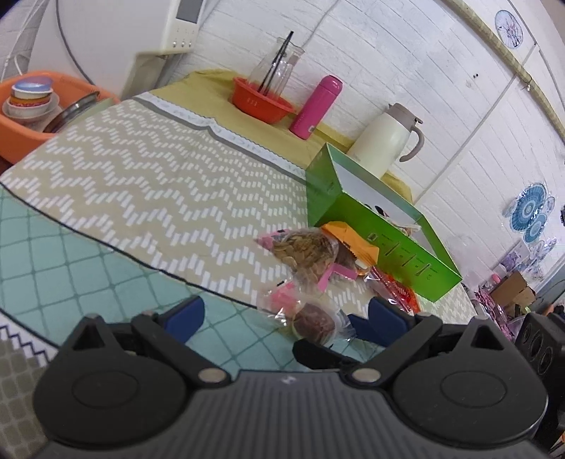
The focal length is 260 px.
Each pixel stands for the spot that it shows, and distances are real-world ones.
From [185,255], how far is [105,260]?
6.4cm

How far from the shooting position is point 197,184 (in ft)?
0.86

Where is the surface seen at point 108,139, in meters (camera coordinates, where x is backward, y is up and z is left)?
(-0.224, 0.104, 0.200)

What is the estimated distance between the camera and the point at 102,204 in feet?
0.55

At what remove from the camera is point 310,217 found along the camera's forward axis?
13.42 inches

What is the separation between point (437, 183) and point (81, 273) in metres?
1.05

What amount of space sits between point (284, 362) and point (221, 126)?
39.4cm

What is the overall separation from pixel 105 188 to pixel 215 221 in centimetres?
10.9

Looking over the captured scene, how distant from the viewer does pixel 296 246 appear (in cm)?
24.6

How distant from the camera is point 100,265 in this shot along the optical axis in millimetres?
138

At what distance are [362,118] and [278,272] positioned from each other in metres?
0.69

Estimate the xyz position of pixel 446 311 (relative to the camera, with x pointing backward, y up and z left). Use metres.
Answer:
(-0.412, -0.143, -0.289)

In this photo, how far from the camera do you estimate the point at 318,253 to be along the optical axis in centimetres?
23.9

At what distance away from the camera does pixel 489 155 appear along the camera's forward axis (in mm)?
807

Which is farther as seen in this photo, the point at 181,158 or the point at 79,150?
the point at 181,158

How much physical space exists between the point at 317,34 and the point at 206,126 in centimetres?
49.2

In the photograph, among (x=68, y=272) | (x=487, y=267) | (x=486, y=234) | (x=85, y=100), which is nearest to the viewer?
(x=68, y=272)

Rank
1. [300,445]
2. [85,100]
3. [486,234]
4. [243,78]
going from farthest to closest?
[486,234], [243,78], [85,100], [300,445]

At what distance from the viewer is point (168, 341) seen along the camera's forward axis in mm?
71

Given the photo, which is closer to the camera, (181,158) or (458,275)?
(181,158)

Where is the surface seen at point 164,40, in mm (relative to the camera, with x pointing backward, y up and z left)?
(-389, 405, 266)

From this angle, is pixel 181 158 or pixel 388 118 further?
pixel 388 118

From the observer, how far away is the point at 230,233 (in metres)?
0.24
